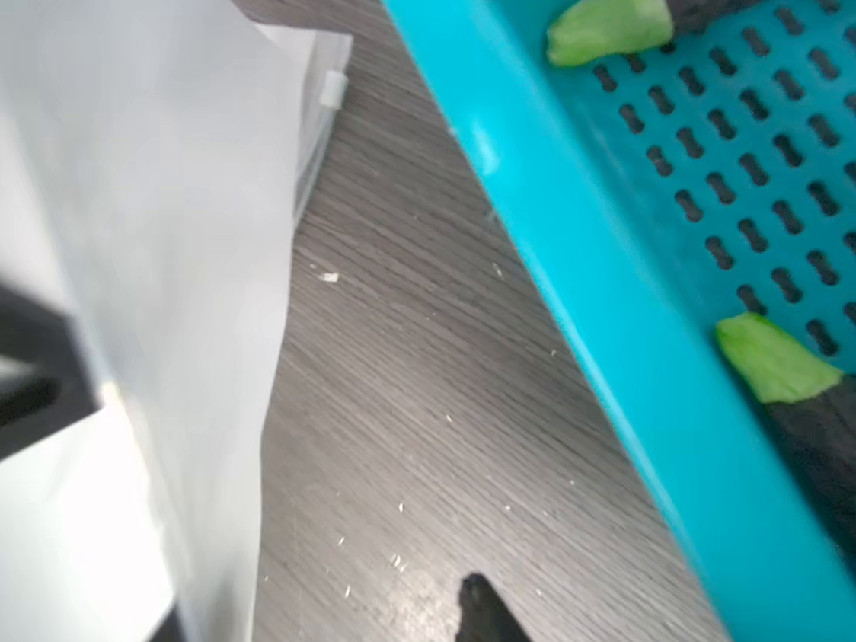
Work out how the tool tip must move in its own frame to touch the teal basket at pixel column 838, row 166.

right: 0.131 m, then up: 0.058 m, then forward: 0.078 m

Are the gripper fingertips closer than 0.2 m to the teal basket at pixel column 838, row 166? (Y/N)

Y

